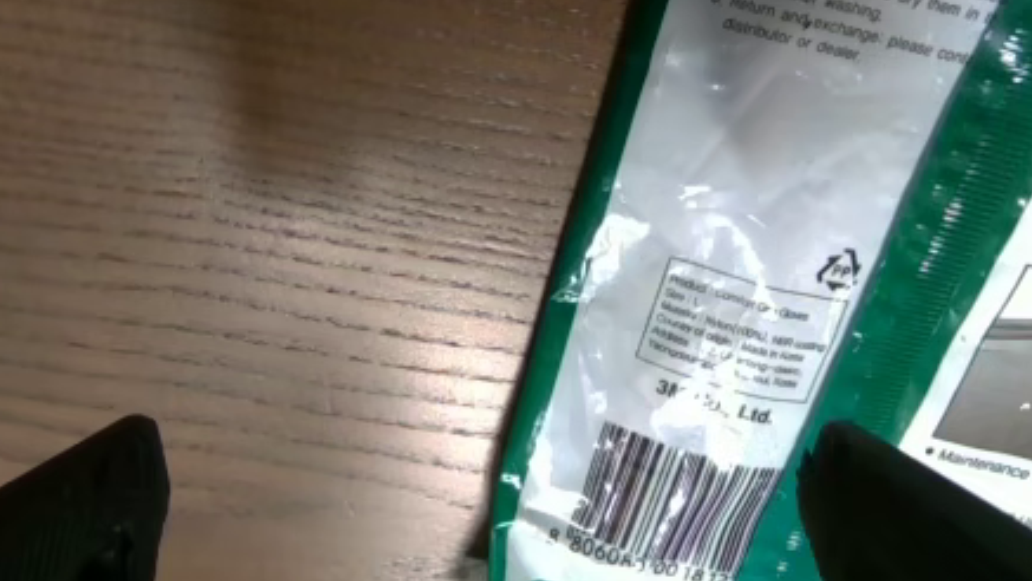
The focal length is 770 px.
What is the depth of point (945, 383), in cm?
14.5
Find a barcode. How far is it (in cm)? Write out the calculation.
Location: (671, 508)
Edge pixels: (587, 480), (751, 526)
Span in pixels = √((751 - 587)² + (526 - 480)²) = 170 px
True span ≈ 3.5 cm
Depth = focal length × true span / span in pixels = 770 × 3.5 / 170 = 15.9 cm
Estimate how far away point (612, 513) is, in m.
0.160
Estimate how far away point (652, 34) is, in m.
0.129
